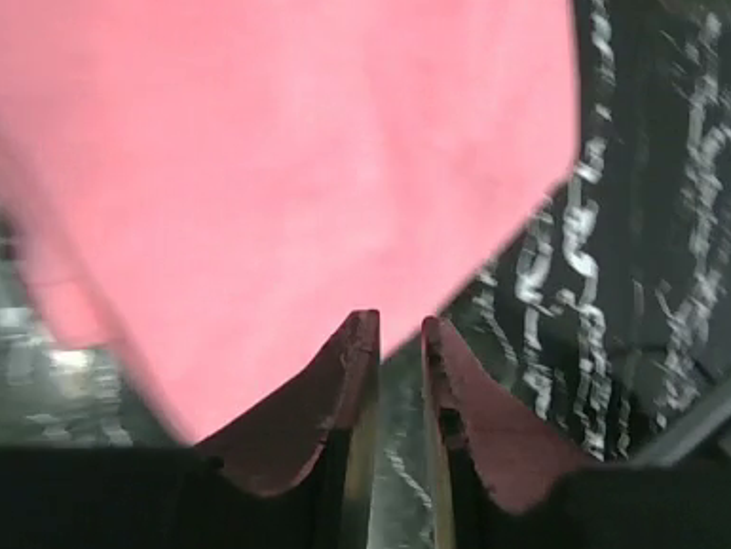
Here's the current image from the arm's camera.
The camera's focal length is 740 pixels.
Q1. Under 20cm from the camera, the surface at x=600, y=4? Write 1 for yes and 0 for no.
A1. 0

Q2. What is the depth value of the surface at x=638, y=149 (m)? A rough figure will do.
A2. approx. 0.41m

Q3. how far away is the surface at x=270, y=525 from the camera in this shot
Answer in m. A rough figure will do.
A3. approx. 0.05m

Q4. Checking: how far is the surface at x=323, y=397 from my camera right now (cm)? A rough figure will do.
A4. approx. 10cm

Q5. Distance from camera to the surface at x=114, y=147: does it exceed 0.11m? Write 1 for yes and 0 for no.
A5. 1

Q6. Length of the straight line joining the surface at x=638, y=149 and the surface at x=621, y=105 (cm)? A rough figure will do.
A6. approx. 4cm

